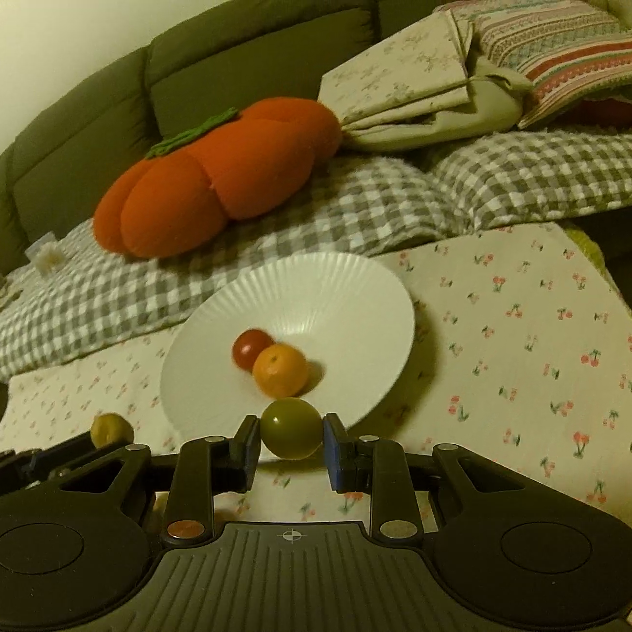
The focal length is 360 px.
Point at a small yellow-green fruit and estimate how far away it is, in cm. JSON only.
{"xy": [110, 426], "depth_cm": 18.7}
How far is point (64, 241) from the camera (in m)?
0.79
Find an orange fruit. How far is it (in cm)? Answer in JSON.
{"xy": [280, 369], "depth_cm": 26.2}
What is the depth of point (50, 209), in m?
0.87
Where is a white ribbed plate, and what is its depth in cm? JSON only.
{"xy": [342, 308], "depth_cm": 31.1}
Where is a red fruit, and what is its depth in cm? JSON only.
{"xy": [253, 341], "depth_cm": 29.7}
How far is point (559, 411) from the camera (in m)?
0.19
